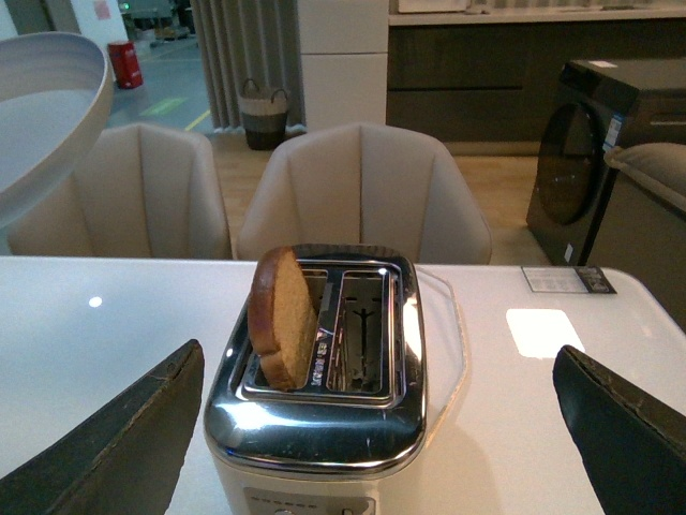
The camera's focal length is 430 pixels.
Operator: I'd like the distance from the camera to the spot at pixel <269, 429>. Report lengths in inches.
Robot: Around 10.6 inches.
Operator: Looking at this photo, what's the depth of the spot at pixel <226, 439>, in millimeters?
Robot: 268 millimeters.
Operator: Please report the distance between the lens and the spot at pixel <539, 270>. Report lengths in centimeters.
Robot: I'd say 74.0 centimeters.
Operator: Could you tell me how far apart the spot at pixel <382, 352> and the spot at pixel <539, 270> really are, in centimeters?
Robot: approx 52.5 centimeters
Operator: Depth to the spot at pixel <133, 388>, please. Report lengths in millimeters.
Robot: Approximately 80 millimeters.
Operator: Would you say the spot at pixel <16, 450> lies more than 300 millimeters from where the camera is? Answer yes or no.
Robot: Yes
